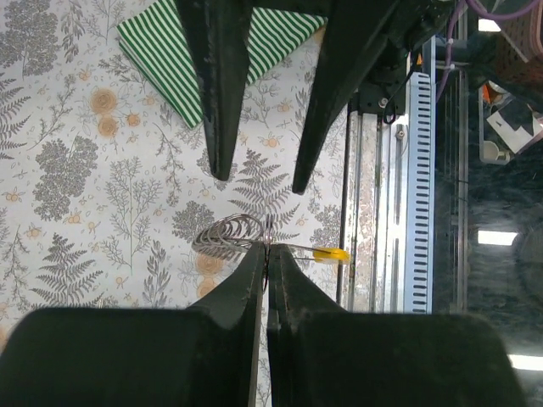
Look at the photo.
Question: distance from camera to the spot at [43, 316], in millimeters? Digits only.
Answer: 33

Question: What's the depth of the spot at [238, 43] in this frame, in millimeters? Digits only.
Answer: 120

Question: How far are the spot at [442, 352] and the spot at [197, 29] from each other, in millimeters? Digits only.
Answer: 106

